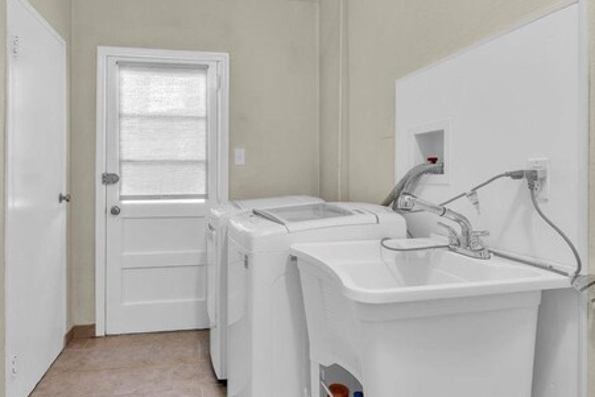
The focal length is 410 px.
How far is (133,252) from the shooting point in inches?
111

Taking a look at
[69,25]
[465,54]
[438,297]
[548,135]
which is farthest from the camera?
[69,25]

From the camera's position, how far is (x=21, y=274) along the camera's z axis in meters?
1.90

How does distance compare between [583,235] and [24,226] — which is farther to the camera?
[24,226]

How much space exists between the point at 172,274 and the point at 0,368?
1263 mm

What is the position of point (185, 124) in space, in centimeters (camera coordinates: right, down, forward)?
(-81, -53, 288)

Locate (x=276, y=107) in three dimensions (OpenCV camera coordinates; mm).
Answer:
(-165, -684, 3048)

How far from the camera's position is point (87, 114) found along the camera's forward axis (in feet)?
8.82

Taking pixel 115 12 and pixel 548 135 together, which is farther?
pixel 115 12

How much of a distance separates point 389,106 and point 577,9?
984 mm

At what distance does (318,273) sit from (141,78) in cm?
226

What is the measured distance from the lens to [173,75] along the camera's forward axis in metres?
2.86

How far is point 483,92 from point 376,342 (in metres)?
0.89

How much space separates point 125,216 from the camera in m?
2.78

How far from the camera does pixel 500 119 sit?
1289 mm

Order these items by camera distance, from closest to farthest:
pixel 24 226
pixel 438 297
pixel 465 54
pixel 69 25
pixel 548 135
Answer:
pixel 438 297 → pixel 548 135 → pixel 465 54 → pixel 24 226 → pixel 69 25

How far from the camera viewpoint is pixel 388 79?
2.04m

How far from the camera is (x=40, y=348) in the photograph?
214cm

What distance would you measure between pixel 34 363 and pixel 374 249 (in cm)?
188

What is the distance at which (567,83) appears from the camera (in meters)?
1.08

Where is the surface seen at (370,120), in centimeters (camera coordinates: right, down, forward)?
(39, -42, 223)

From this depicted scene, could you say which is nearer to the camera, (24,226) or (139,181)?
(24,226)

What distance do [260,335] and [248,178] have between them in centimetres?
170
